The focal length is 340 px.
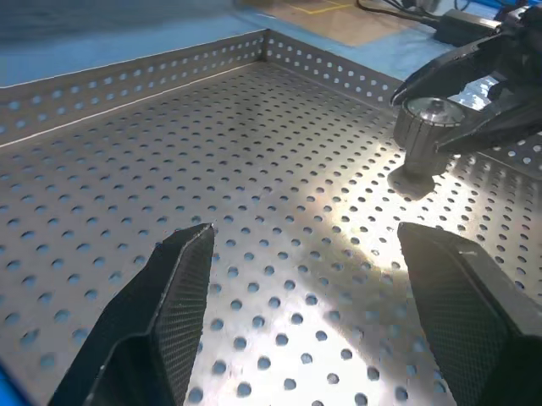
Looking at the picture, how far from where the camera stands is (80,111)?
0.28 metres

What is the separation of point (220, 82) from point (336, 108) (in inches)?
5.30

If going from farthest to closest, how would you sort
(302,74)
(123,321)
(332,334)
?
(302,74)
(332,334)
(123,321)

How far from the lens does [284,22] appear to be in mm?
600

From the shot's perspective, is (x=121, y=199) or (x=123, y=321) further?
(x=121, y=199)

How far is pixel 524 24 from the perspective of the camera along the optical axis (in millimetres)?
183

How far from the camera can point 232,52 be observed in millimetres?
406

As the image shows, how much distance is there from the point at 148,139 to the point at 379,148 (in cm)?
21.1

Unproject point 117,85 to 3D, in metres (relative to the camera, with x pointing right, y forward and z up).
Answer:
(-0.143, 0.299, 0.106)

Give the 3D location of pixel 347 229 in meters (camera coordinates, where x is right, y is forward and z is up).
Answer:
(0.051, 0.231, -0.019)

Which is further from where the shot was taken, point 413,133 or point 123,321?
point 413,133

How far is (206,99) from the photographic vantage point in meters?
0.34

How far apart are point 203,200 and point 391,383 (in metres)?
0.15

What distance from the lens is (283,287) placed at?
18.6cm

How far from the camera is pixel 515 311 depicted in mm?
62

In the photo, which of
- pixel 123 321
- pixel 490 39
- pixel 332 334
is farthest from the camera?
pixel 490 39

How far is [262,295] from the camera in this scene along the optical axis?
180mm

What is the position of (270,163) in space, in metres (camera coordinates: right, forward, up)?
(-0.003, 0.274, 0.032)

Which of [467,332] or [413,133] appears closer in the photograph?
[467,332]

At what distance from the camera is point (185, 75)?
0.35 m

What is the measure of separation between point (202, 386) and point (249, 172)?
158 mm

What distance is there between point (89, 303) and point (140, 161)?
0.12m

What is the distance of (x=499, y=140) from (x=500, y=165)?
0.20 metres
